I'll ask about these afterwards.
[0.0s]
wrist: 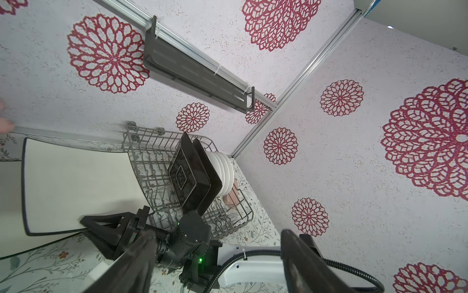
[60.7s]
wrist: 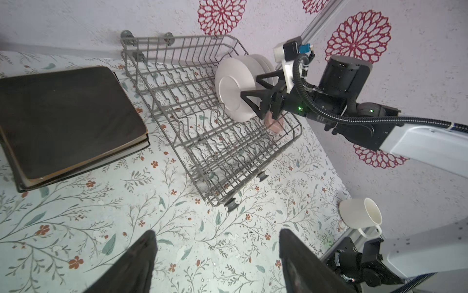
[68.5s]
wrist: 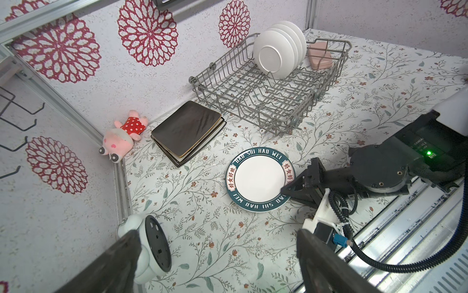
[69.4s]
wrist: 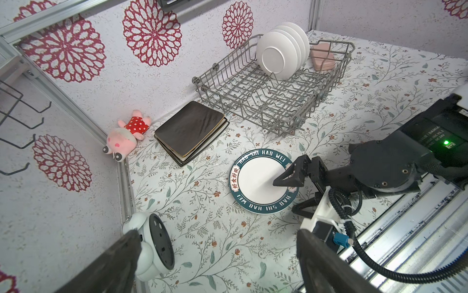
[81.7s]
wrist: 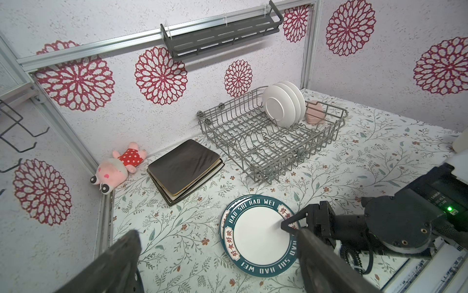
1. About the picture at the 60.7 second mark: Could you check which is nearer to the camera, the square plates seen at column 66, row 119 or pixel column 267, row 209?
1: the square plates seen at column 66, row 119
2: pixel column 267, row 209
1: the square plates seen at column 66, row 119
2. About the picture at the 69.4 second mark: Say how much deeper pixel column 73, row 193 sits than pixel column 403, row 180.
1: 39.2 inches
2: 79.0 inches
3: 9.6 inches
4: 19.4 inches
3: 9.6 inches
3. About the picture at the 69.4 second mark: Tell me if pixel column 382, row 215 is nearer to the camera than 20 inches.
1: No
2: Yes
2: Yes
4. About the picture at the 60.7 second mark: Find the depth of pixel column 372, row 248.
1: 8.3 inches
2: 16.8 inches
2: 16.8 inches
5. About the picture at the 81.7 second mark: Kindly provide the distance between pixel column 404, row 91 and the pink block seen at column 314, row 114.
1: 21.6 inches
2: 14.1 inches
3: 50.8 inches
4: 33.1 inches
2: 14.1 inches
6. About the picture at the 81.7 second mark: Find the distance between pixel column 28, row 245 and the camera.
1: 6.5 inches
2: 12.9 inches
2: 12.9 inches
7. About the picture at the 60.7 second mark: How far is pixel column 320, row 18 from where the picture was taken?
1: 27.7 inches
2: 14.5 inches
1: 27.7 inches
